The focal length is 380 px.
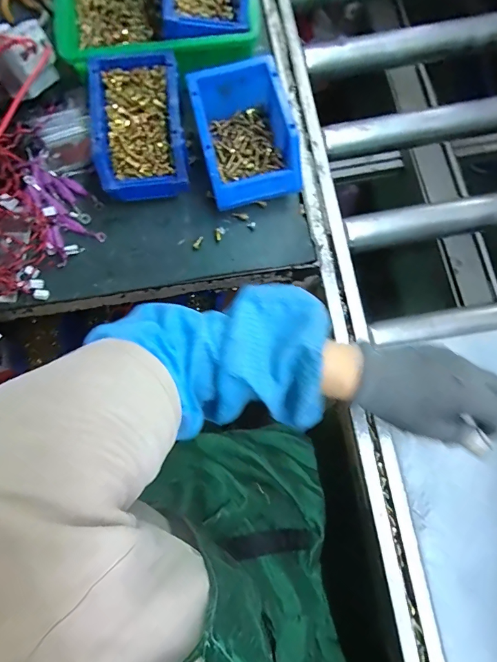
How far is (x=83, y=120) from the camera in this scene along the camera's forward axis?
20.91 inches

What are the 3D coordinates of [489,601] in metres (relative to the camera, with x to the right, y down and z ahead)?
(0.244, 0.274, 0.388)

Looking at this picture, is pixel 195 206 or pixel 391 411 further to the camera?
pixel 195 206

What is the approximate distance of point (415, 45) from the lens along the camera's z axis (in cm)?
59.9

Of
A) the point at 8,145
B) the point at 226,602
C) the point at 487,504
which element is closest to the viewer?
the point at 226,602

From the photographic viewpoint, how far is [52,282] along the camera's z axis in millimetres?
470

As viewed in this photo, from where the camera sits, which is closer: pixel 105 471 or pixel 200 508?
pixel 105 471

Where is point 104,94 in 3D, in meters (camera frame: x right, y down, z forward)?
(-0.175, -0.289, 0.469)

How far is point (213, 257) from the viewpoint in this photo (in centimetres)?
47.4

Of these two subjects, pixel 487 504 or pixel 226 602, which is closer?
pixel 226 602

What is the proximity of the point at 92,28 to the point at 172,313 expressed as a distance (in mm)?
479

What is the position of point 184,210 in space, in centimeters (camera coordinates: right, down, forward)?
(-8.2, -15.3, 48.8)

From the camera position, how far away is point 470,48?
59.5 cm

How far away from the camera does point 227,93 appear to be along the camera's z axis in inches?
19.31

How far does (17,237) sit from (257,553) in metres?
0.488

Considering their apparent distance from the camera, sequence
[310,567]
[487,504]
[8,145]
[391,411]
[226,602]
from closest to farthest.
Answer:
[226,602], [391,411], [487,504], [8,145], [310,567]

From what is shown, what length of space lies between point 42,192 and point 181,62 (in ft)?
0.788

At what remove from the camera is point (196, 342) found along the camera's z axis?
0.313 meters

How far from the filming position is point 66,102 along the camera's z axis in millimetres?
539

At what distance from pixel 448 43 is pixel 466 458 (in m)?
0.615

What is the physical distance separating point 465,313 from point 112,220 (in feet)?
1.529

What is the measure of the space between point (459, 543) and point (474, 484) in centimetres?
6.3

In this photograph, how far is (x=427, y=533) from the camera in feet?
1.338
